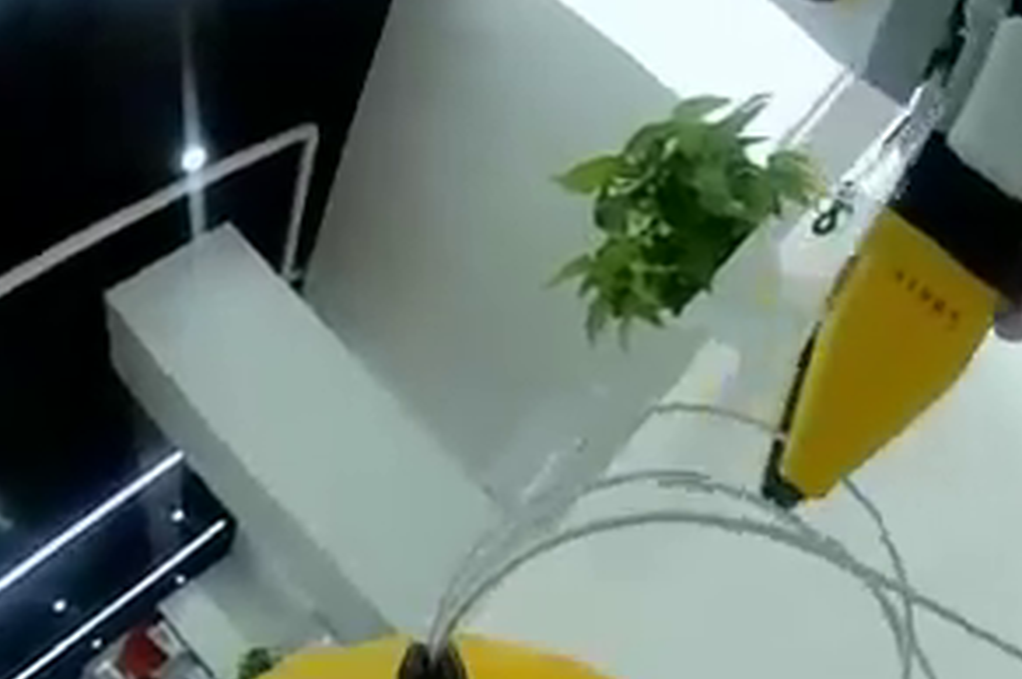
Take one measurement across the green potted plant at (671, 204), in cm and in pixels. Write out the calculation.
Physical span: about 20.9 cm
Opposite edges: (627, 138), (717, 272)
Span in pixels = sqrt((717 - 627)^2 + (272 - 138)^2) = 161 px
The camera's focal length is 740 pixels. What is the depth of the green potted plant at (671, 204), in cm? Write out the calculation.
Distance = focal length * physical span / span in pixels = 740 * 20.9 / 161 = 96.1 cm
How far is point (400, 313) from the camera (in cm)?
409.6
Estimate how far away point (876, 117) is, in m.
2.002
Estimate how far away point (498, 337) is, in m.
3.634
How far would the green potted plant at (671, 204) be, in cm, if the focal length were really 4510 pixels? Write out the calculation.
Distance = focal length * physical span / span in pixels = 4510 * 20.9 / 161 = 585.5 cm
